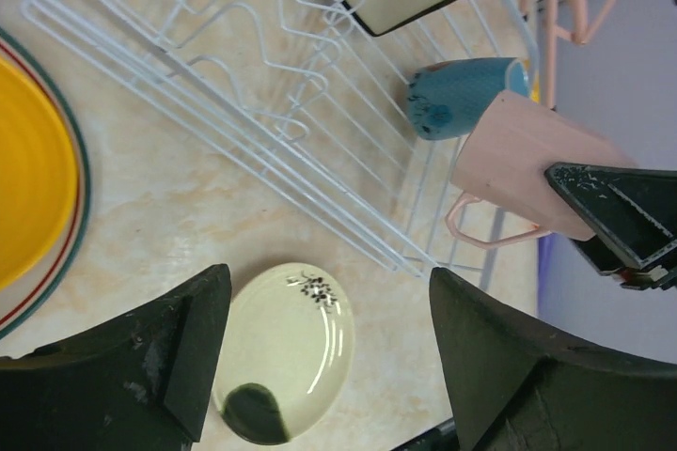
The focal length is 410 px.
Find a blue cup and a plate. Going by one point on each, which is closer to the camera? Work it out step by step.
Blue cup: at (454, 86), depth: about 40.0 cm
Plate: at (286, 356), depth: about 35.7 cm
Compare the depths: 35.7 < 40.0
Closer to the camera: plate
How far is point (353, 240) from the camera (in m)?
0.421
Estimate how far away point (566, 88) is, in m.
0.765
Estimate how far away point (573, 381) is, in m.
0.061
